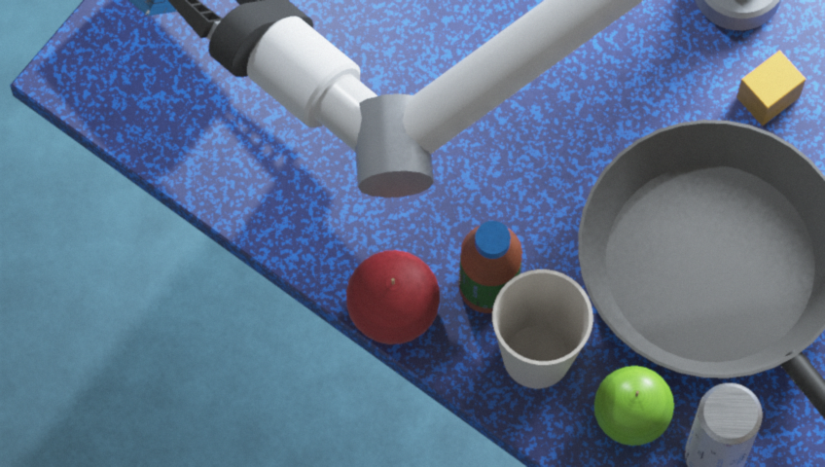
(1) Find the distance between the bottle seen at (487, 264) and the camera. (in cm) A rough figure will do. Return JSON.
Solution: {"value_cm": 262}
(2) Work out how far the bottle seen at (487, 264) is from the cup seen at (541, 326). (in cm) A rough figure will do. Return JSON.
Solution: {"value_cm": 11}
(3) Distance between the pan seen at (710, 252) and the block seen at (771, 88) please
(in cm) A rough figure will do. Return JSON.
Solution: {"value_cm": 16}
